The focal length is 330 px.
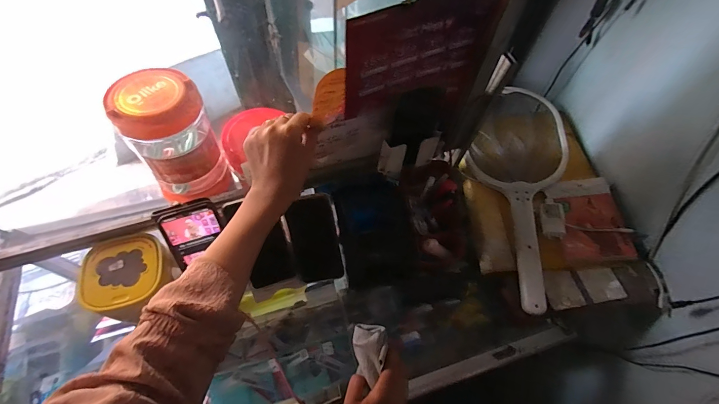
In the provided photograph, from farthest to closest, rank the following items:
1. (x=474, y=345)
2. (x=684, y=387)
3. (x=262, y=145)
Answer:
(x=474, y=345)
(x=684, y=387)
(x=262, y=145)

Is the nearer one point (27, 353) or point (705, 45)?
point (705, 45)

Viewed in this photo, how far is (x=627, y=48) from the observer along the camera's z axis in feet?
1.870

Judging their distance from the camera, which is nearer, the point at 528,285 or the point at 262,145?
the point at 262,145

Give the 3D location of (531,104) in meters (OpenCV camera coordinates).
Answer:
(0.418, -0.237, 0.796)

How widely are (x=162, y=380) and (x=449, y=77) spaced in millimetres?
489

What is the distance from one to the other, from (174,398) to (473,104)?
53.4 centimetres

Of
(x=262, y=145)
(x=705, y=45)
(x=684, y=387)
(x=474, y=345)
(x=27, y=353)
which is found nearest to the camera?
(x=262, y=145)

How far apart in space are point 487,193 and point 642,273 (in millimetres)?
277

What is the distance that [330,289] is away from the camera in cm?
73.2

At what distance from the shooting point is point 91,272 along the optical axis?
460 mm

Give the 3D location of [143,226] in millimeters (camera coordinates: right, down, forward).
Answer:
(-331, 38, 500)

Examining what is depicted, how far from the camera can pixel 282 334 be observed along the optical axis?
2.282 ft

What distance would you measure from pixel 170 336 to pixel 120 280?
225 millimetres

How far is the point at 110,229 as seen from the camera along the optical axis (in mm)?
481

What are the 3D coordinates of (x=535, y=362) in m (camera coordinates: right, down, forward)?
(0.469, 0.427, 0.869)

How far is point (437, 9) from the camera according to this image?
361 millimetres

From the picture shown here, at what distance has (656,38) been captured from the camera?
522 millimetres

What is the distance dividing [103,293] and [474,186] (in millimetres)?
637

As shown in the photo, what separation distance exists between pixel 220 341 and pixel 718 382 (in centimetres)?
67.0

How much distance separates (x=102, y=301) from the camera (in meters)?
0.439

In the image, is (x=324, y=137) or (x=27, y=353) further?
(x=27, y=353)

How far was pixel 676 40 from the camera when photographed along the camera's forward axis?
1.621 ft
